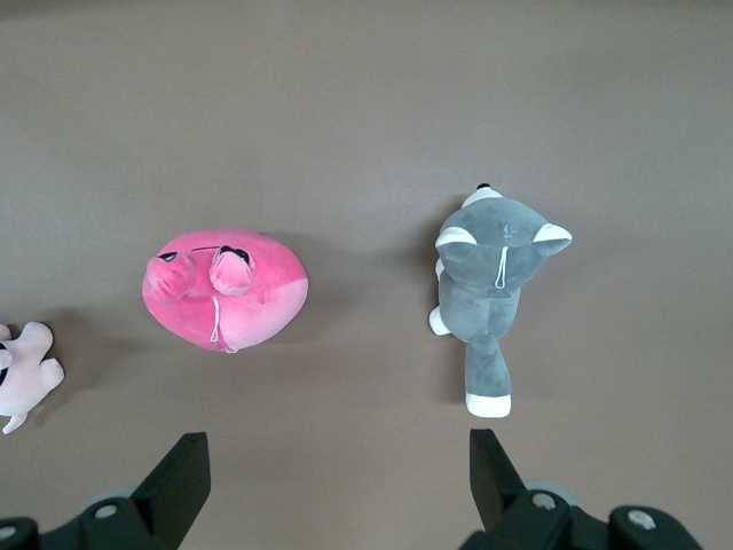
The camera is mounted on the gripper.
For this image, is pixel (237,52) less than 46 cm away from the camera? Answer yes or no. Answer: no
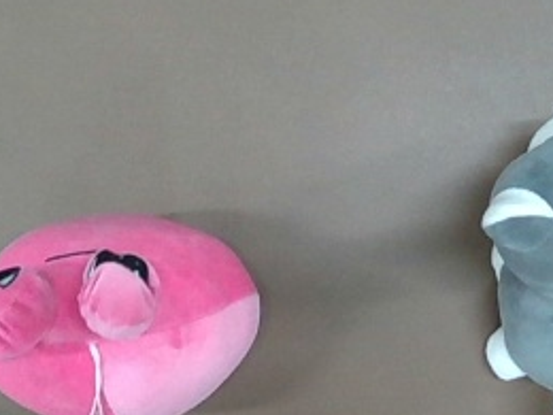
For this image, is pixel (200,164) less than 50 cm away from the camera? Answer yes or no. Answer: no
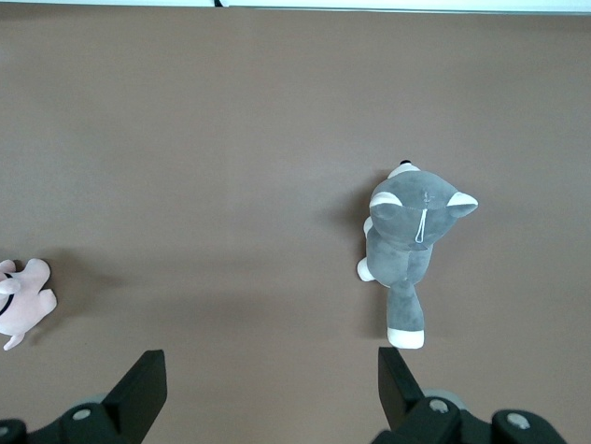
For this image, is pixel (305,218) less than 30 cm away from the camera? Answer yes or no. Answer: no
